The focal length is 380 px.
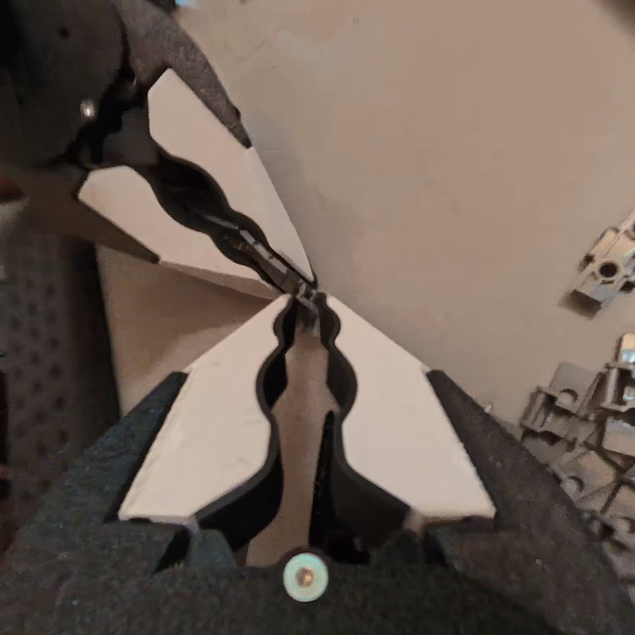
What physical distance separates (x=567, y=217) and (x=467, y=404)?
100 mm

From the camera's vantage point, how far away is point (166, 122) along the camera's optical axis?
0.154m

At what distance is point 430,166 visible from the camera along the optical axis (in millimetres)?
175

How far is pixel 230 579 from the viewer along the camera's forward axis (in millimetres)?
49

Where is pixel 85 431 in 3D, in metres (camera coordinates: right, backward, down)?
(-0.139, -0.220, 0.069)

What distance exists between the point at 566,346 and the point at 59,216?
0.674 feet

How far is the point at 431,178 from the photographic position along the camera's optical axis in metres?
0.174

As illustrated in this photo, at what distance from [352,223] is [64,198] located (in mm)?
126

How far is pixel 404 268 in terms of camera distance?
17.0cm

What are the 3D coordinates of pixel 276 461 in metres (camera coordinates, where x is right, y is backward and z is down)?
(-0.008, -0.071, 0.028)

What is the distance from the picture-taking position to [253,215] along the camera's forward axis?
16.5cm

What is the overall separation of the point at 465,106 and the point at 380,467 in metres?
0.169

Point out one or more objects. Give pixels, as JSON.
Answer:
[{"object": "link", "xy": [307, 311]}]

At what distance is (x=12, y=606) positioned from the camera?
0.161 ft

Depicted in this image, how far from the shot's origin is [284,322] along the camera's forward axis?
0.394ft
